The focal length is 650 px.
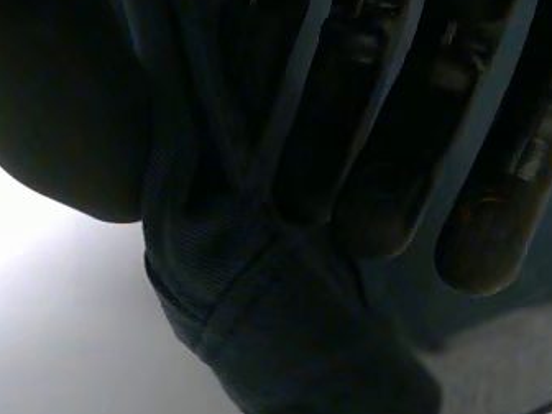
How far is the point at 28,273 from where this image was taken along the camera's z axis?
0.320 metres

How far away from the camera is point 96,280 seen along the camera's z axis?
12.76 inches

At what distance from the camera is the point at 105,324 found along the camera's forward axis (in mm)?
319

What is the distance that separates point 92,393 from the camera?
30.8 centimetres

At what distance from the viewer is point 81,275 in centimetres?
32.4

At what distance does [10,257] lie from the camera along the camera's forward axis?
0.321 meters

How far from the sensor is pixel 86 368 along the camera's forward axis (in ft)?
1.019
